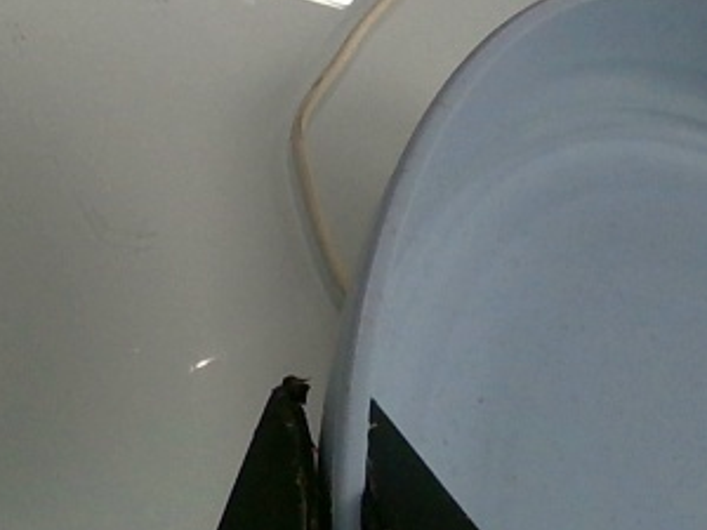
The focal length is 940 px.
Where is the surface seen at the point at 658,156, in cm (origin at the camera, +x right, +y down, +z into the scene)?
(5.3, -2.0, 17.5)

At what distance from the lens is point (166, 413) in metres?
0.38

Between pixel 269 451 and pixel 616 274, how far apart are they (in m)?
0.09

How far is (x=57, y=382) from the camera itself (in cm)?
35.6

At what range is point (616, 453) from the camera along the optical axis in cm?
14.5

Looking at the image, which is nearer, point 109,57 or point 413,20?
point 109,57

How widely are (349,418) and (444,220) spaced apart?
0.05 metres

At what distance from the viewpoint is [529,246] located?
0.15 metres

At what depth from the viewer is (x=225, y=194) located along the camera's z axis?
44.0 cm

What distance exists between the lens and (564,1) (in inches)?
5.31

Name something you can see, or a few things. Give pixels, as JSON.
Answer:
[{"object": "cream cord", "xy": [352, 50]}]

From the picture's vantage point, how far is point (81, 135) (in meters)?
0.40

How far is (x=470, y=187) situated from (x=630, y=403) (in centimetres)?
4.1

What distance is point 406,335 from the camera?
0.13m

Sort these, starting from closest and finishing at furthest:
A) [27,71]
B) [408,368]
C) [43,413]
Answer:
[408,368], [43,413], [27,71]

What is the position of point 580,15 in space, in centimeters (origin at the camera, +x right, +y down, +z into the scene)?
(3.3, -3.6, 14.1)

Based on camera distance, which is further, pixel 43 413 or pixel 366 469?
pixel 43 413

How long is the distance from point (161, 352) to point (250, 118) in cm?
13.8
